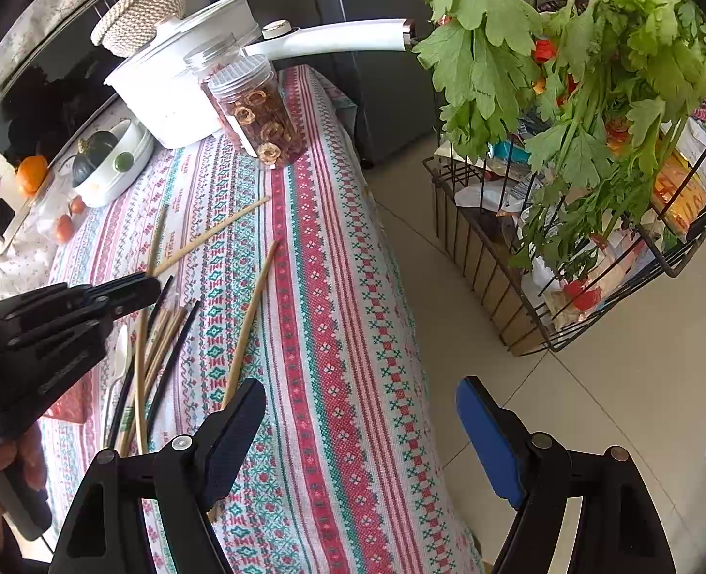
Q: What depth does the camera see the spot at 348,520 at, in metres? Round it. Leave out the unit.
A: 0.15
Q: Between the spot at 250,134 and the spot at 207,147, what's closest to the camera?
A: spot at 250,134
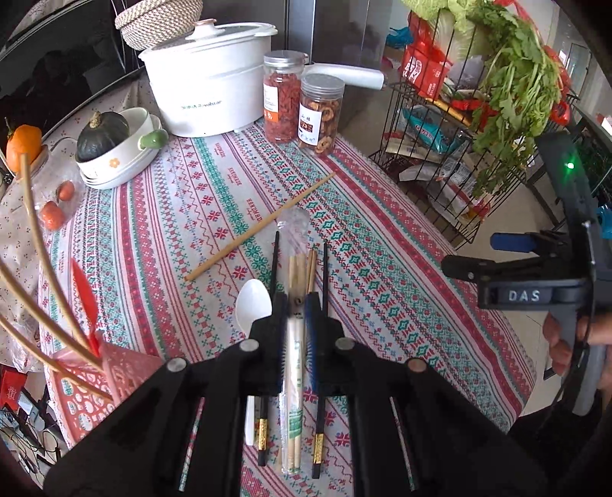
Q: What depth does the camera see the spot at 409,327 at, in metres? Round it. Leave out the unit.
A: 0.21
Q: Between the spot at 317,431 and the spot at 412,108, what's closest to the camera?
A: spot at 317,431
